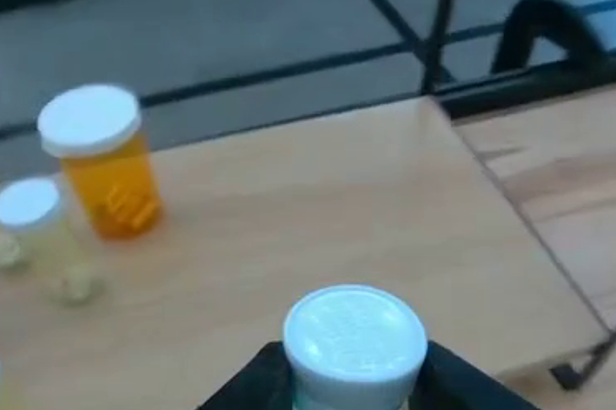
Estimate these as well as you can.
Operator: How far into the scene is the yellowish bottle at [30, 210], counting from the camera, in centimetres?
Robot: 21.5
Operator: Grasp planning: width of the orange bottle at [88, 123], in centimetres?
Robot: 4.0
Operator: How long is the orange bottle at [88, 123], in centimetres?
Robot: 7.5
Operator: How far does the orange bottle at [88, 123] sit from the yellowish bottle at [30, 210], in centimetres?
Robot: 5.3
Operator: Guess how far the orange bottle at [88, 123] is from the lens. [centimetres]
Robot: 24.2
